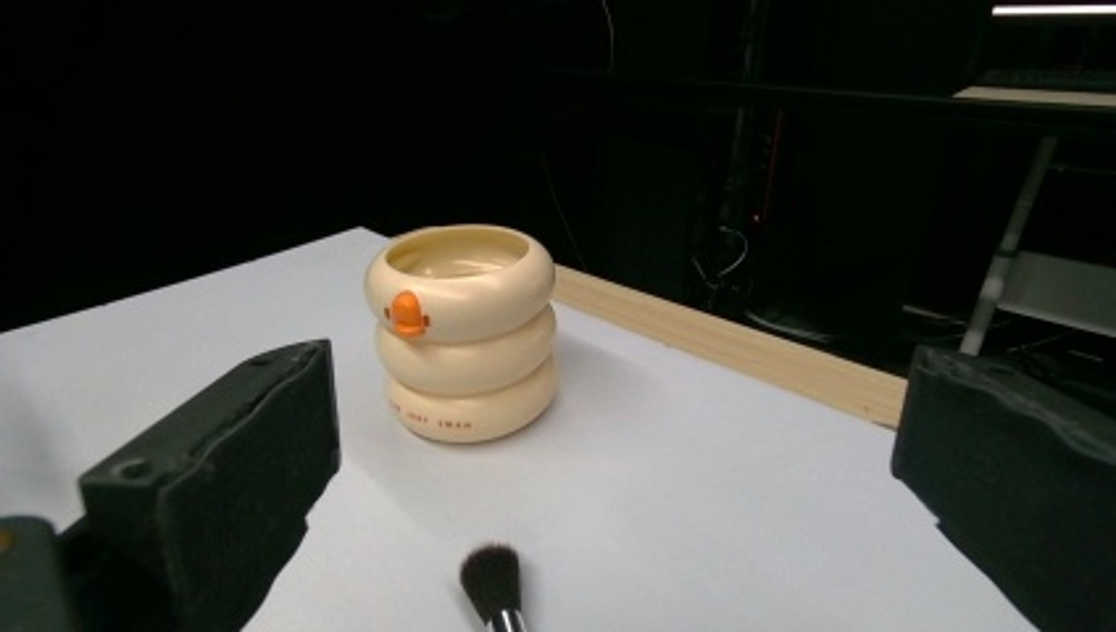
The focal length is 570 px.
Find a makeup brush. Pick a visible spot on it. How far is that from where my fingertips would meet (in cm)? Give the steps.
Where the fingertips would meet: pixel (602, 349), depth ≈ 11.2 cm
Makeup brush: pixel (490, 567), depth ≈ 22.7 cm
Ahead = object depth - fingertip depth = 22.7 - 11.2 = 11.5 cm
Right of the fingertips ≈ -3.5 cm
Down from the fingertips ≈ 9.4 cm
Total distance = √(ahead² + right² + down²) = √(11.5² + (-3.5)² + 9.4²) = 15.3 cm
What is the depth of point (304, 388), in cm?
7.3
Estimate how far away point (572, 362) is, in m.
0.392
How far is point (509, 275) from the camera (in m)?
0.287
